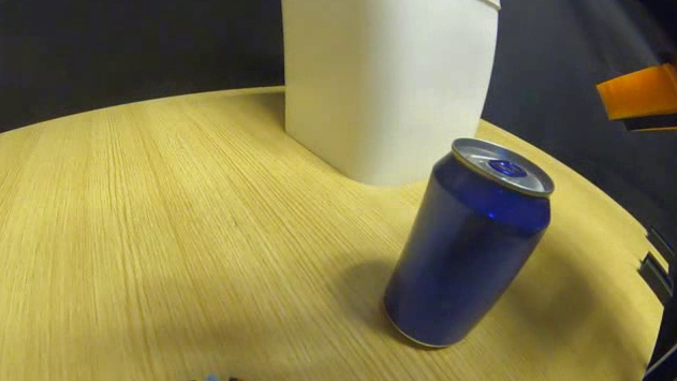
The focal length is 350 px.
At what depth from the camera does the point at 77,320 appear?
0.146m

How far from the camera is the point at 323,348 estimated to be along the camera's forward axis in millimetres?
178

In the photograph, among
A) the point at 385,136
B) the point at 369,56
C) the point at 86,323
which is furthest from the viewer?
the point at 385,136

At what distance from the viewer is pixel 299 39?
35.6 centimetres

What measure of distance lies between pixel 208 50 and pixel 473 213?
20.41 inches

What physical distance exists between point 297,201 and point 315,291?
0.371 feet

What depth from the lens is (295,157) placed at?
15.37 inches

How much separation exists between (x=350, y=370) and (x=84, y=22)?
573 mm

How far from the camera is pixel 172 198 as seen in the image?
27.7cm

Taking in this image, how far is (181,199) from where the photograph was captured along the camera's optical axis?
278 mm

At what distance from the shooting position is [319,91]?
14.24 inches

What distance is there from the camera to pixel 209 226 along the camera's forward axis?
0.826ft

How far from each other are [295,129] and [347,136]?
0.106 metres

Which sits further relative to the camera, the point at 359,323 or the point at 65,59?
the point at 65,59

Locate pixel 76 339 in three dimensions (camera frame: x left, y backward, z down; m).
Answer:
(0.143, -0.134, 0.096)

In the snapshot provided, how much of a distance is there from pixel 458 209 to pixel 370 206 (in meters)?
0.175

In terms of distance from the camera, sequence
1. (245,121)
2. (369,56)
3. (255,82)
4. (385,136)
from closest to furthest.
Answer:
1. (369,56)
2. (385,136)
3. (245,121)
4. (255,82)

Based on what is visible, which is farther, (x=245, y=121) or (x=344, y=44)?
(x=245, y=121)

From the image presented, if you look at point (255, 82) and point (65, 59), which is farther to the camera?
point (255, 82)

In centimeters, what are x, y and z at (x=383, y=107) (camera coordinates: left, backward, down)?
(-4.6, -31.0, -8.5)

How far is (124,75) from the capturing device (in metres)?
0.446

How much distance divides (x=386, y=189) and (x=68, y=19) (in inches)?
19.88

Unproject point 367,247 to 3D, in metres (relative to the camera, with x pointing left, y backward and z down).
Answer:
(-0.024, -0.269, 0.049)
